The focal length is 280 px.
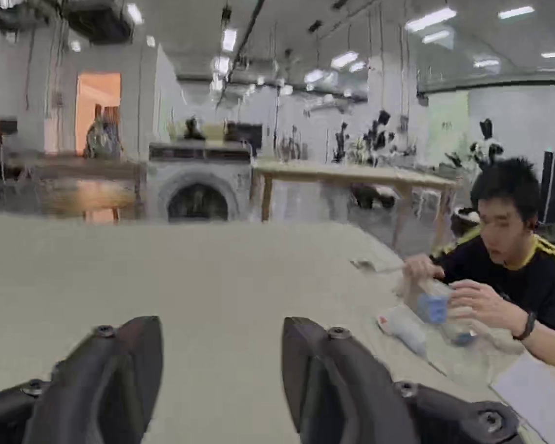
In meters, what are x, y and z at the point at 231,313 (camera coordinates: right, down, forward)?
(-0.085, 0.181, 0.527)

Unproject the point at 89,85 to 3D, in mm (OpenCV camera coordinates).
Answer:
(-4277, -3191, 4865)

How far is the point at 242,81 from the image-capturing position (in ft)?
24.566

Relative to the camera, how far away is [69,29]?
3.996m

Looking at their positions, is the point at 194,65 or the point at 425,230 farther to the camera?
the point at 194,65

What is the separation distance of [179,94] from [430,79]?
8.103 m

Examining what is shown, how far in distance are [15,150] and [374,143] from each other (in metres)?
6.600

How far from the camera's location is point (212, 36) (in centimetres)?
683.4

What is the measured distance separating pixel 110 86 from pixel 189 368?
6754 millimetres

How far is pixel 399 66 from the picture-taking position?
5731 millimetres

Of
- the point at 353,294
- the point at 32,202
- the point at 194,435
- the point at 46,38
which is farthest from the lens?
the point at 46,38

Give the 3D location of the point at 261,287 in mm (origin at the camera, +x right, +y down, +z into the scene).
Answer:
(-34, 153, 642)

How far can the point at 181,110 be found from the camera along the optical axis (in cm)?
735.6

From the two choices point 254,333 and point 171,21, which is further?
point 171,21

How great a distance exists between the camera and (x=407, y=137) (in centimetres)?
619.0

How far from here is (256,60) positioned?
7.398 metres

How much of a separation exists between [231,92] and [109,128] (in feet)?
22.629

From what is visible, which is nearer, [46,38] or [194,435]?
[194,435]

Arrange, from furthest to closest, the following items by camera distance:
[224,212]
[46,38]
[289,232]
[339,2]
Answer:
[339,2] > [46,38] > [224,212] > [289,232]

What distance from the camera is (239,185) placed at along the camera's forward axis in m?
1.523

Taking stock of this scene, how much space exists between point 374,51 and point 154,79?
5375 mm

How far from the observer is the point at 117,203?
1.614 meters

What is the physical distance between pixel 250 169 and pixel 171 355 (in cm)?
123.5
